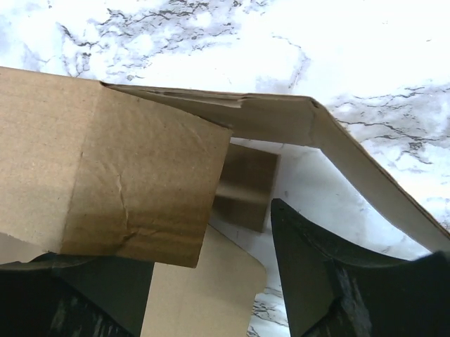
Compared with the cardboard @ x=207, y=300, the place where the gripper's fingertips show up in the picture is higher.
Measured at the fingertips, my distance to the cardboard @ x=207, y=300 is 3 inches.
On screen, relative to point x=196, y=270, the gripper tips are higher.
